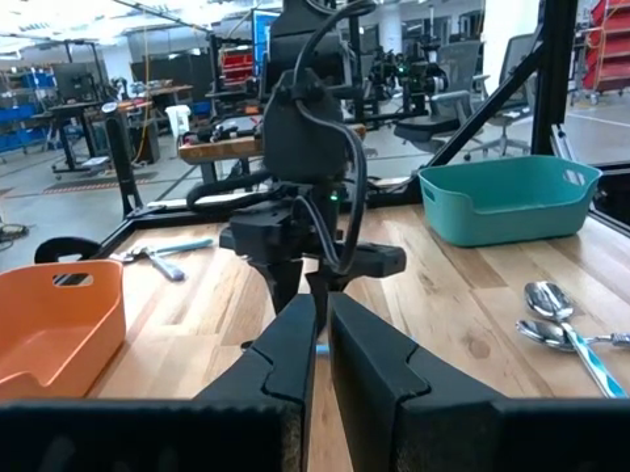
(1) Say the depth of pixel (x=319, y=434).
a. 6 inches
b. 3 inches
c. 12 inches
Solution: c
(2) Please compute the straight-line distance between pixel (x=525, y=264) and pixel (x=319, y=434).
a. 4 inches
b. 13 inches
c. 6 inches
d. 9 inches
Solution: b
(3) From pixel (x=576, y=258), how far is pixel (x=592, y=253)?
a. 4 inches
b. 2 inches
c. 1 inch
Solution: c
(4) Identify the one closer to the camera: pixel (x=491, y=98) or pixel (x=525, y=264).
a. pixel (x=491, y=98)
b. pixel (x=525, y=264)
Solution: b
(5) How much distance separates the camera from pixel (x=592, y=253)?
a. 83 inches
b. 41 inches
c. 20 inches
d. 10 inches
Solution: c
